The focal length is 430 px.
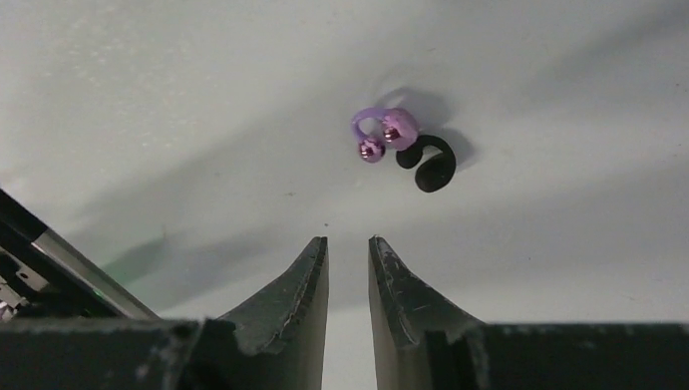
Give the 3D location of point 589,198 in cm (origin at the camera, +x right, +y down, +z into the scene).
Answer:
(11.3, 0.2, 19.5)

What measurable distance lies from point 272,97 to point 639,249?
0.630 ft

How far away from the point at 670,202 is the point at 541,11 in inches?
4.33

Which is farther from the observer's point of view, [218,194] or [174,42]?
[218,194]

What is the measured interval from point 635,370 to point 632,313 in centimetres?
25.5

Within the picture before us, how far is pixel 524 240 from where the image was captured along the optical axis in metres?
0.218

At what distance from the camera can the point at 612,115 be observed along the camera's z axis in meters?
0.168

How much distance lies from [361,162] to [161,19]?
0.105 m

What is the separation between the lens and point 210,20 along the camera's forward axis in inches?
6.80

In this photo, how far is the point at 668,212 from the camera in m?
0.192

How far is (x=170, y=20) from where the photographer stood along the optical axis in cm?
17.6

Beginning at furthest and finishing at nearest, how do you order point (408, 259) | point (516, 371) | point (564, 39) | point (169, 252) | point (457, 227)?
point (169, 252) → point (408, 259) → point (457, 227) → point (564, 39) → point (516, 371)

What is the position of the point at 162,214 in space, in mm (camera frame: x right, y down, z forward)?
(-108, 12, 255)

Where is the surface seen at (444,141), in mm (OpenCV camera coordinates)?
(43, -23, 185)

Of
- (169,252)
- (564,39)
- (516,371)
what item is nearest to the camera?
(516,371)

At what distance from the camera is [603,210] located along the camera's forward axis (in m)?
0.198

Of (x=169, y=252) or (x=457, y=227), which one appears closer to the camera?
(x=457, y=227)

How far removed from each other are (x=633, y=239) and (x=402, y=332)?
19.1 cm

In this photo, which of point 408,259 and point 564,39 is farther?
point 408,259

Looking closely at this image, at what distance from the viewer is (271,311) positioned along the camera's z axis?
8.0cm

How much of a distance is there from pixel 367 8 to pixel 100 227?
22.0cm

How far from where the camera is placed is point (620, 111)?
0.546ft

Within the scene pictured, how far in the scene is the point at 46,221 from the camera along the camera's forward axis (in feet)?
0.918
